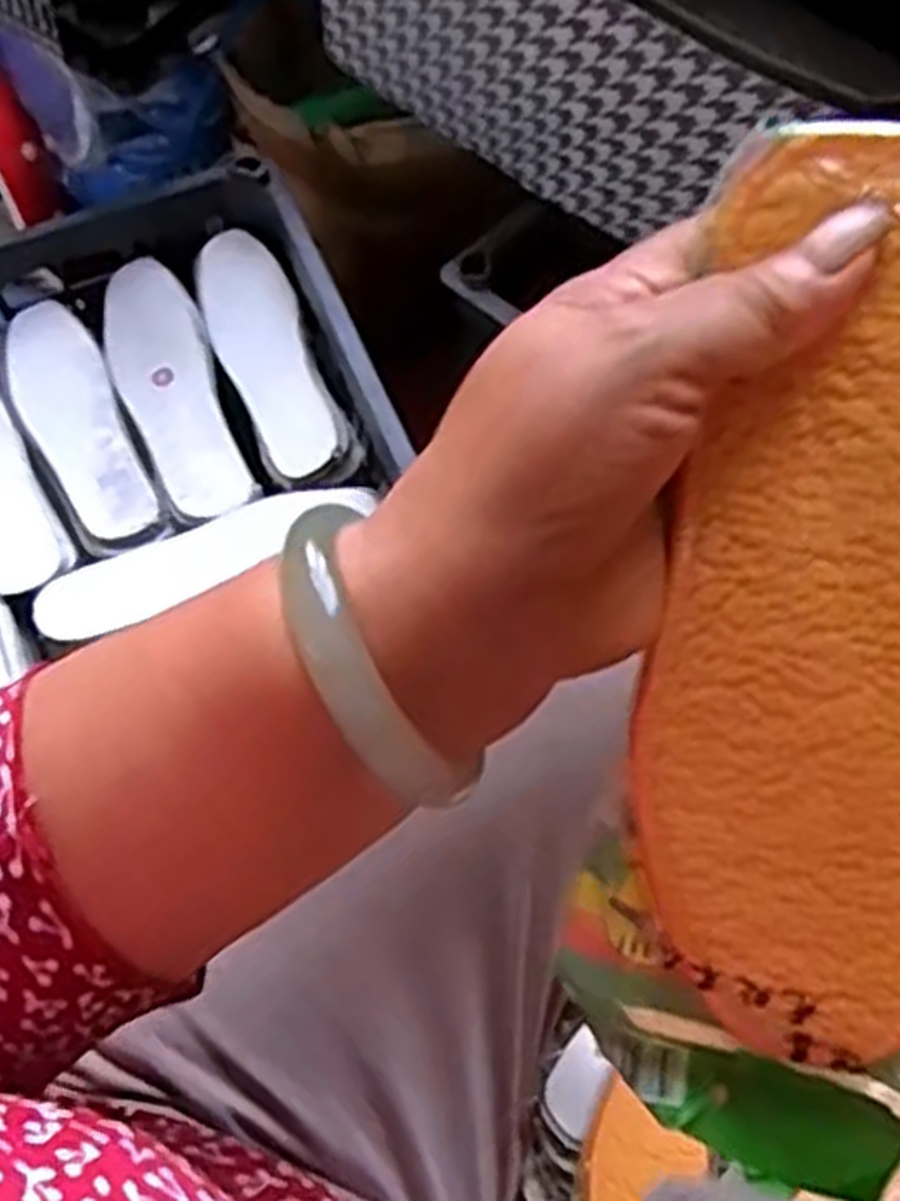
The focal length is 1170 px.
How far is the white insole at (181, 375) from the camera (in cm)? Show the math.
Endpoints: (126, 263), (213, 516)
Physical size ≈ 19.0 cm
Size in the image = √((213 - 126)² + (516 - 263)²) = 268 px
Depth = focal length × physical size / size in the image = 1170 × 19.0 / 268 = 82.9 cm
